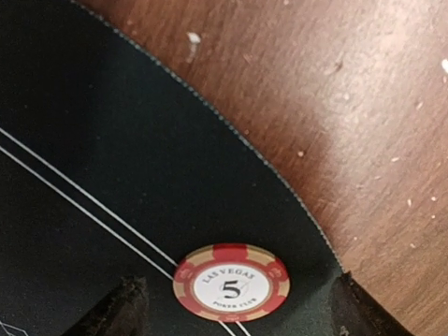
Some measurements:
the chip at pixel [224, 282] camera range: 96 millimeters.
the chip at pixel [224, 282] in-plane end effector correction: 4 millimeters left, then 1 millimeter up.
